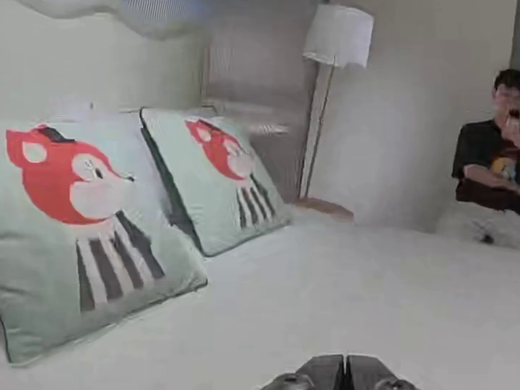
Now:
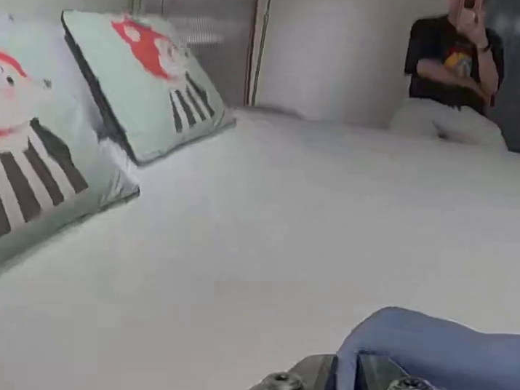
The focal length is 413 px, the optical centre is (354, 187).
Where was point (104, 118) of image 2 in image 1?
[175, 211]
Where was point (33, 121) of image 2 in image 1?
[119, 213]
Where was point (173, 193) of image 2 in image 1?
[236, 284]
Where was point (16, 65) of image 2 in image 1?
[104, 160]
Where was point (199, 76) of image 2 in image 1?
[262, 176]
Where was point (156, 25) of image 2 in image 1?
[225, 125]
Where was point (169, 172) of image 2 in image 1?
[233, 265]
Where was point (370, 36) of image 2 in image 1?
[420, 137]
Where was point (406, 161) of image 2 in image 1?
[451, 266]
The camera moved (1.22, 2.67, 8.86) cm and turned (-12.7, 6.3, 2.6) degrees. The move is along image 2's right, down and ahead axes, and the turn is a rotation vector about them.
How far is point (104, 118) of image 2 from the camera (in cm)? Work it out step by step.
Match in image 1: (175, 211)
Lens distortion: too large to triangulate
Depth by eye ≈ 84.1 cm
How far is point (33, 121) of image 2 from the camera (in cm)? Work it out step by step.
Match in image 1: (119, 213)
Lens distortion: too large to triangulate
Depth by eye ≈ 49.7 cm
